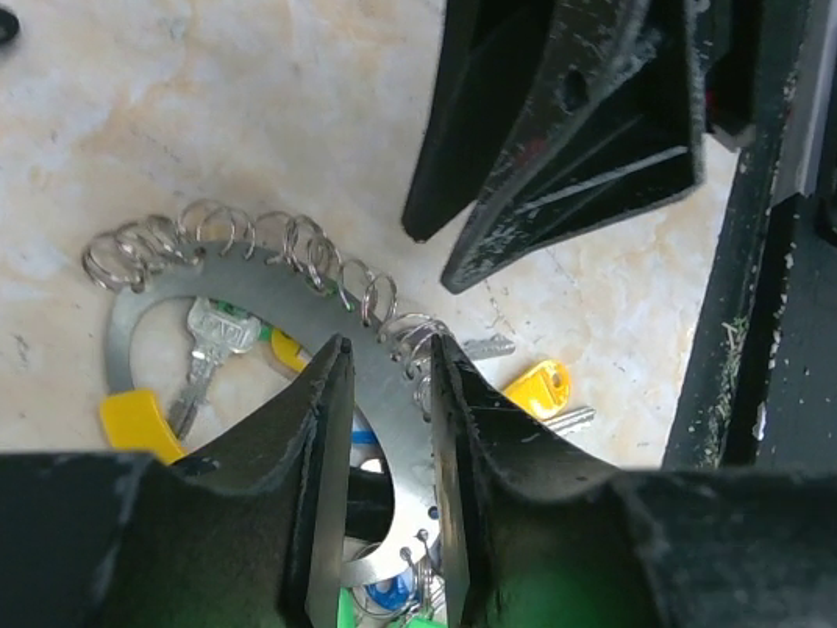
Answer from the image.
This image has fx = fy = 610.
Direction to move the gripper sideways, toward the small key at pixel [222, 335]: left.
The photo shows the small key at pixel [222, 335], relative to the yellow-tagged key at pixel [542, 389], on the left.
